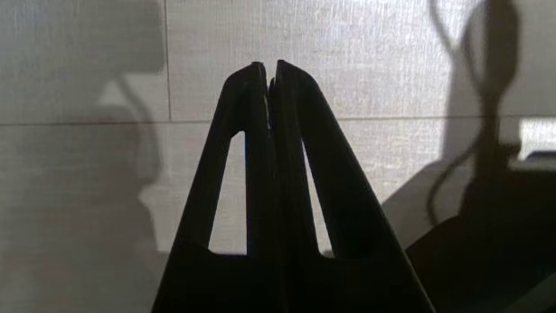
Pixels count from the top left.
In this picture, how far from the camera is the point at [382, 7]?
483 millimetres
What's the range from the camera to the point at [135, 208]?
525 millimetres
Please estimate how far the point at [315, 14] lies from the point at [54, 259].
323 millimetres
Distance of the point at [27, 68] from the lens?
476 millimetres
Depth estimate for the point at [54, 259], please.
537 millimetres
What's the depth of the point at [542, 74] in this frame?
512 millimetres
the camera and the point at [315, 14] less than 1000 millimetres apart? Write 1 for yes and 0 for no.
1
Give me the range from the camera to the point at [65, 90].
485 millimetres
